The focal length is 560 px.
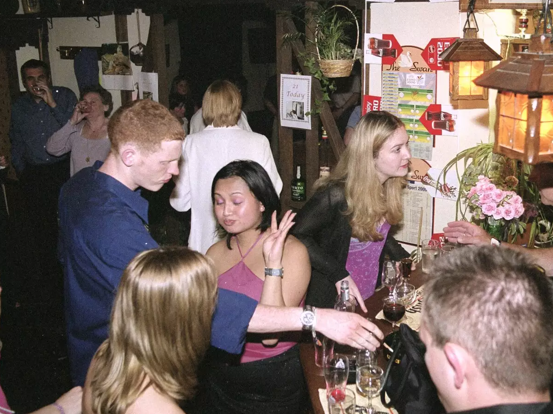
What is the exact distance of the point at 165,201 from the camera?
6.44 m

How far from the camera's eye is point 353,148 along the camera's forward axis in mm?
3343

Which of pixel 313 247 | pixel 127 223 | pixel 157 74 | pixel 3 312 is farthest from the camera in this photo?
pixel 157 74

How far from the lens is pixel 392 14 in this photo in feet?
13.7

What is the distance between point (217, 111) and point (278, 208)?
5.27 ft

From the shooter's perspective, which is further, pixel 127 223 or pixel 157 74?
pixel 157 74

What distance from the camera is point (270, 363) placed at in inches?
105

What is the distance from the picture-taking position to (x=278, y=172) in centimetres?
557

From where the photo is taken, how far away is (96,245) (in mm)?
2424

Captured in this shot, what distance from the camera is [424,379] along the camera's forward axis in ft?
6.40

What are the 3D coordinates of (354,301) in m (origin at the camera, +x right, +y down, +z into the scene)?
(0.36, 0.43, 2.56)

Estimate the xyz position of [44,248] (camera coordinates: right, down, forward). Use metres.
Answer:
(-2.66, 0.48, 6.58)

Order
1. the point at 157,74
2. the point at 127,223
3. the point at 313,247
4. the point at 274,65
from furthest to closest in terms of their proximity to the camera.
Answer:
the point at 274,65, the point at 157,74, the point at 313,247, the point at 127,223

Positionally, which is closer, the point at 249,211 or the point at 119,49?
the point at 249,211

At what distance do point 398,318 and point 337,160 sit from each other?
106 inches

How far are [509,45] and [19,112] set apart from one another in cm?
466

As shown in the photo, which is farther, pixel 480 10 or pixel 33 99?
pixel 33 99

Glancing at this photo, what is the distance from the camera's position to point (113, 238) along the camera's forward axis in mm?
2405

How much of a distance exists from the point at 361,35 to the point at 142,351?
3.82 meters

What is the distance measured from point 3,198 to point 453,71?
445 cm

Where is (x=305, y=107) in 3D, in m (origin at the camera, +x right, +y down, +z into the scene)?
(0.26, -0.88, 4.92)

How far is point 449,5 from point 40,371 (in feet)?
13.5

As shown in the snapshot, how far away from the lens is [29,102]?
19.1 feet
